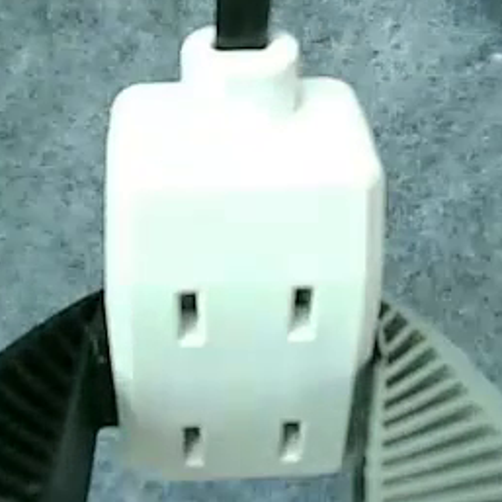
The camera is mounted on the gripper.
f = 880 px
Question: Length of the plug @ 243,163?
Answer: about 5.7 cm

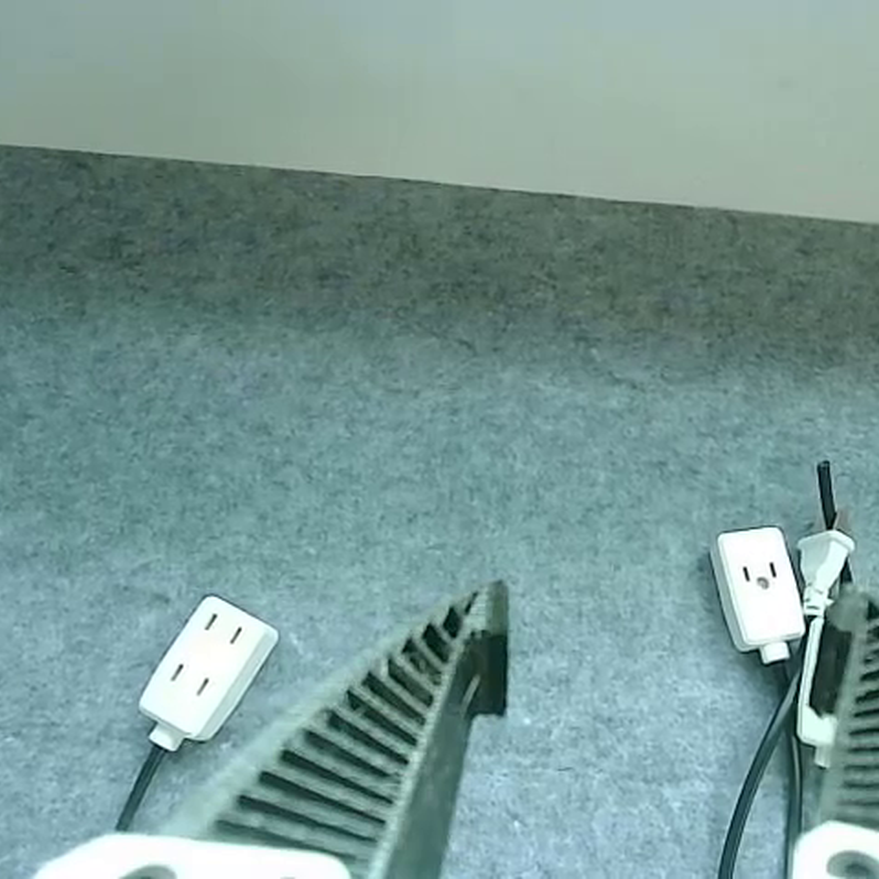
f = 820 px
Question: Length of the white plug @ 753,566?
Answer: about 5.4 cm

